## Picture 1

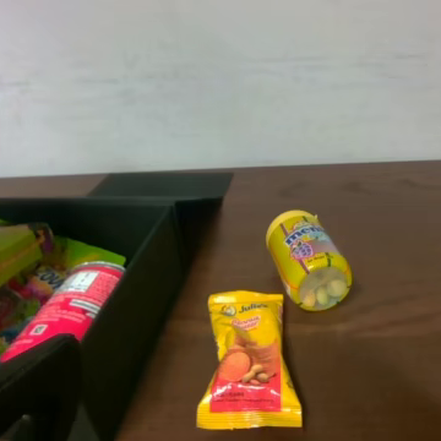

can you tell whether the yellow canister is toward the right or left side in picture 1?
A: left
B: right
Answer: B: right
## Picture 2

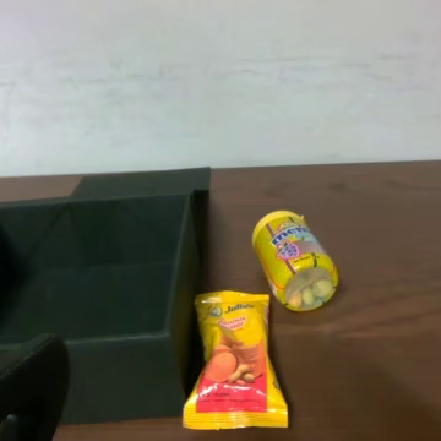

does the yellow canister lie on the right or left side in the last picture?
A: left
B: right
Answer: B: right
